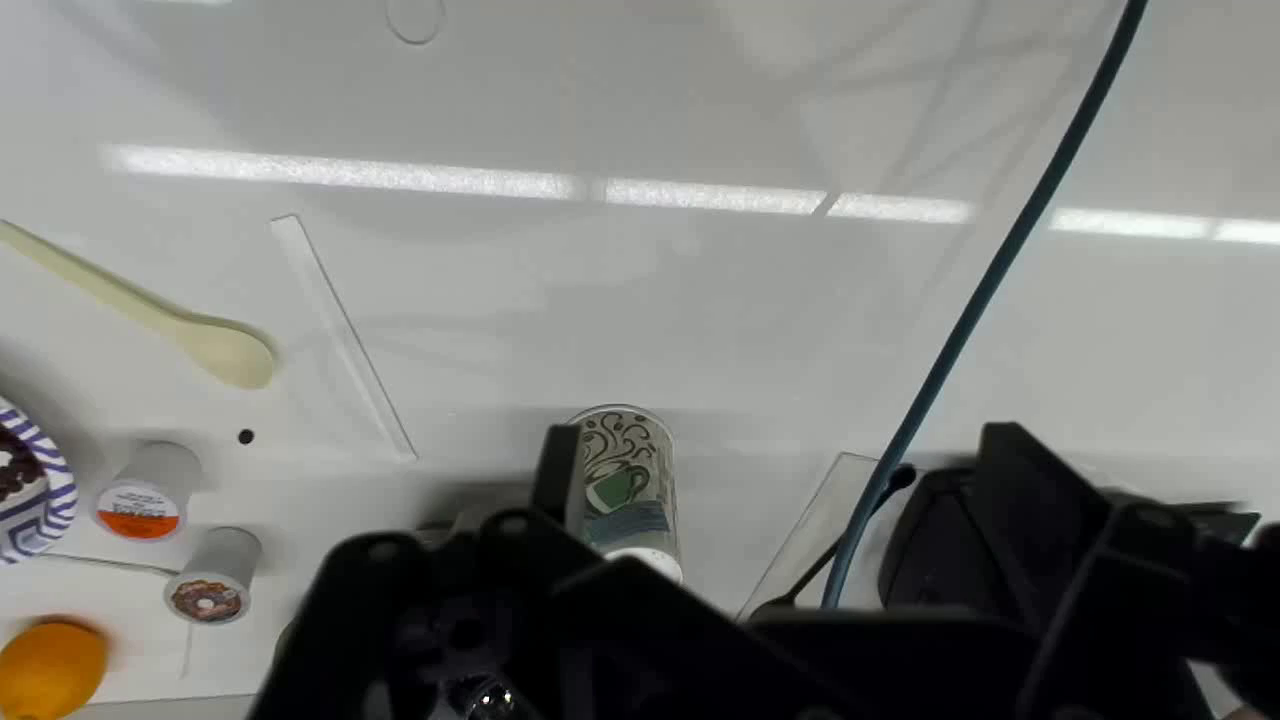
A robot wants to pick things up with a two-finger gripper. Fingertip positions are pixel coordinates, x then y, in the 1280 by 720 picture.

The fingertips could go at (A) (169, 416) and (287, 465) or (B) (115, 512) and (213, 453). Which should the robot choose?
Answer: B

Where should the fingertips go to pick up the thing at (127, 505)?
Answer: [[98, 455], [218, 501]]

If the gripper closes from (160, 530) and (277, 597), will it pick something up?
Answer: Yes

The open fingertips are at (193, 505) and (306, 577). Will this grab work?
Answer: No

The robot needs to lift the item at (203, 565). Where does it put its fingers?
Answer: [[165, 550], [278, 579]]

